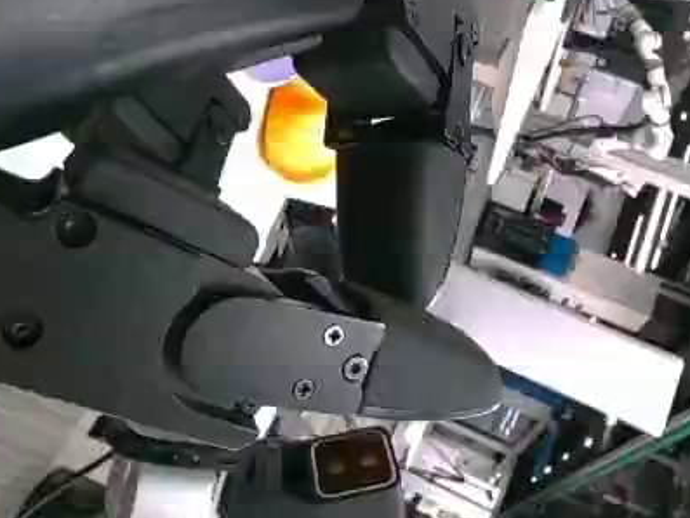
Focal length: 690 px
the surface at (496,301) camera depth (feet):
9
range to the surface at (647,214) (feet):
17
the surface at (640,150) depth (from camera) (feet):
8
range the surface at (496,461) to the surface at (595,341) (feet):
8
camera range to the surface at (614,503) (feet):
17
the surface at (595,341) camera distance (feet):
8
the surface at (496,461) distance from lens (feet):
16
